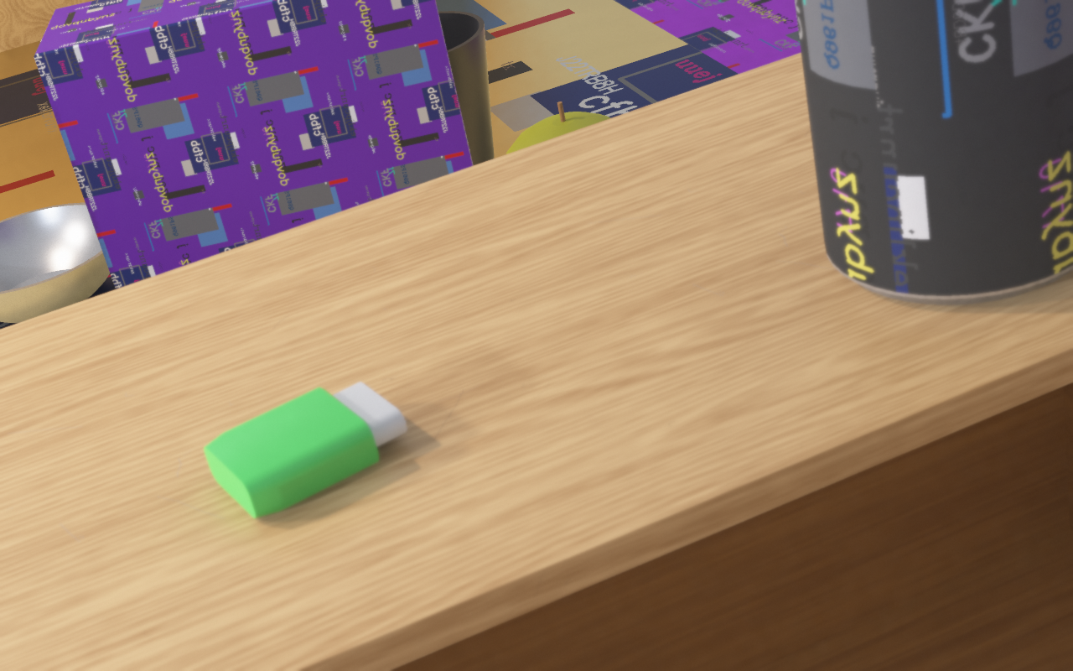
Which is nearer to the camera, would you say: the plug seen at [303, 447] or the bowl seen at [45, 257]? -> The plug.
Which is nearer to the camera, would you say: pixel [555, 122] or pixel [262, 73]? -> Pixel [262, 73].
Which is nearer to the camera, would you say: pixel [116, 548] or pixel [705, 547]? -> Pixel [116, 548].
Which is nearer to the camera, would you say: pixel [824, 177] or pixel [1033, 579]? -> Pixel [824, 177].
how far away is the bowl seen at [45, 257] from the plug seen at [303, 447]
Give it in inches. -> 25.2 inches.
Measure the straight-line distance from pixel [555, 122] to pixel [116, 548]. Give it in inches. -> 19.5 inches.
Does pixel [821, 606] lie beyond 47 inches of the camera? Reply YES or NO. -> NO.
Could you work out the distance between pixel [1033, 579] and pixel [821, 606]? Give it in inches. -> 3.0 inches.
